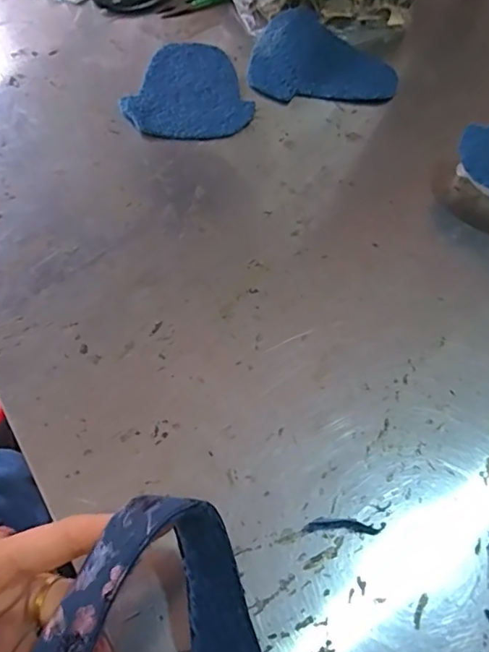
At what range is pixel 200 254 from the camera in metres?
0.402

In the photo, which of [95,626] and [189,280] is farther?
[189,280]

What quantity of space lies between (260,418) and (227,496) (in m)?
0.054

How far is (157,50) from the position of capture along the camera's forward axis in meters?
0.559

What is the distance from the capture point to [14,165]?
1.502 feet

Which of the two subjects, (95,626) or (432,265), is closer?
(95,626)

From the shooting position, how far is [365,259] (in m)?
0.402

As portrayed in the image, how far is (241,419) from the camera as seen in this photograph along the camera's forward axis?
1.066ft

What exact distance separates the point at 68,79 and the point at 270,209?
0.949 ft

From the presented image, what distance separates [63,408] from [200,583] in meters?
0.148

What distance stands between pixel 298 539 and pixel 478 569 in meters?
0.101

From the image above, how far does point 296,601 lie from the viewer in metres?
0.268

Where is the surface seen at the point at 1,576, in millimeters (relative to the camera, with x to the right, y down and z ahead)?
(-99, 102, 202)

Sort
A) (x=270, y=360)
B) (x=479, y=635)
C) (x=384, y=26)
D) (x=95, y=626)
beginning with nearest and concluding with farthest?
(x=95, y=626)
(x=479, y=635)
(x=270, y=360)
(x=384, y=26)

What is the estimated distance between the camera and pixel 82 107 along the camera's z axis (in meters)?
0.505

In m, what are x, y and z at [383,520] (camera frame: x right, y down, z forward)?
(0.081, 0.113, 0.291)

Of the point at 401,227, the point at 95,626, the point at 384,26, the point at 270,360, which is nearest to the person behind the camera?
the point at 95,626

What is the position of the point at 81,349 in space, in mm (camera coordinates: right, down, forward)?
(-114, 16, 351)

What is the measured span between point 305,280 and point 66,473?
0.216 metres

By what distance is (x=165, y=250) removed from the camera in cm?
40.3

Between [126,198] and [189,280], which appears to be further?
[126,198]

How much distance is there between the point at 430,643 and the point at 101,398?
234 mm

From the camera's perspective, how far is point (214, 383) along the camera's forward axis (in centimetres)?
33.8
